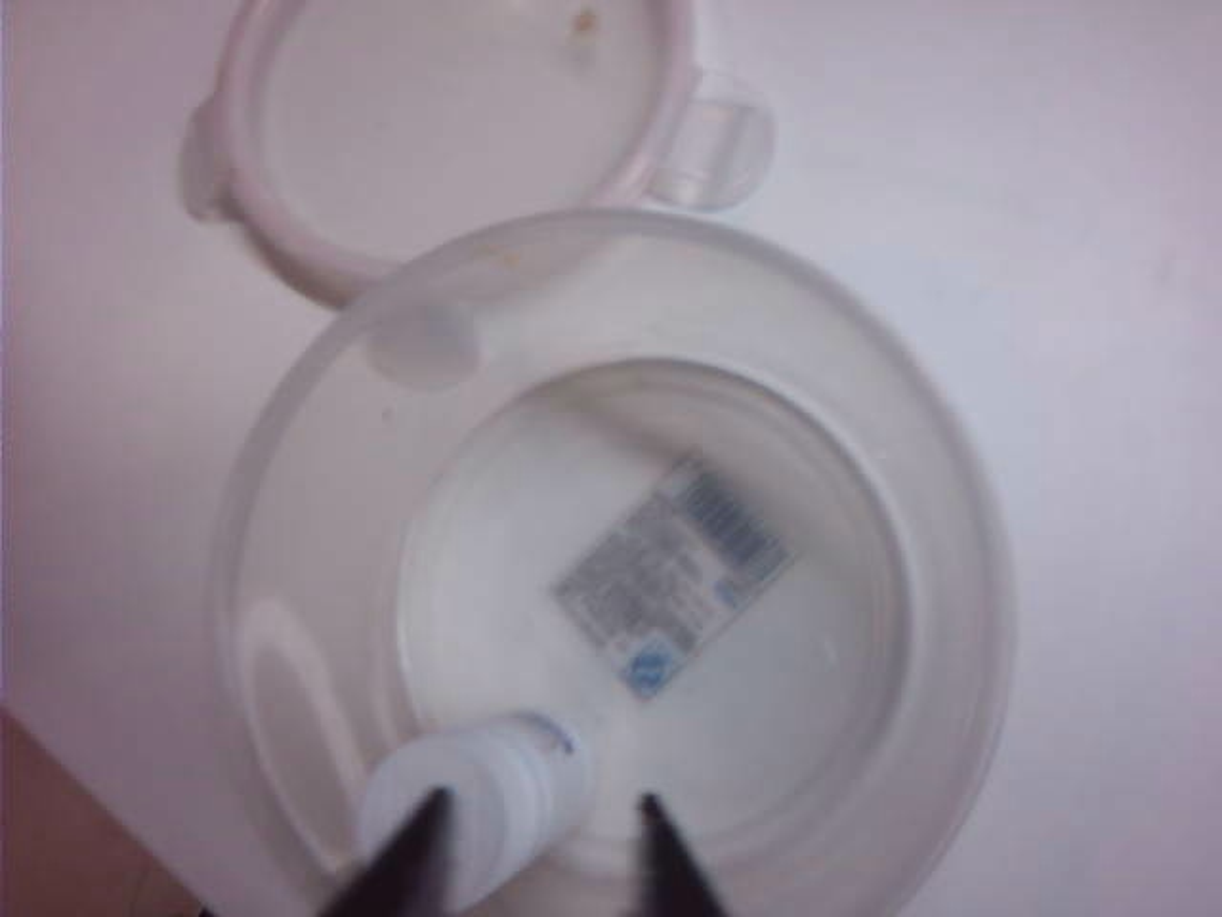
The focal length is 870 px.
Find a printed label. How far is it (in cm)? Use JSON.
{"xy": [684, 564], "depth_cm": 23.9}
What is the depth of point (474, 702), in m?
0.24
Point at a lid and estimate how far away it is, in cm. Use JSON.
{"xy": [367, 132], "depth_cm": 29.1}
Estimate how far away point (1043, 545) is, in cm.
22.4
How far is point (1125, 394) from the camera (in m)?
0.23
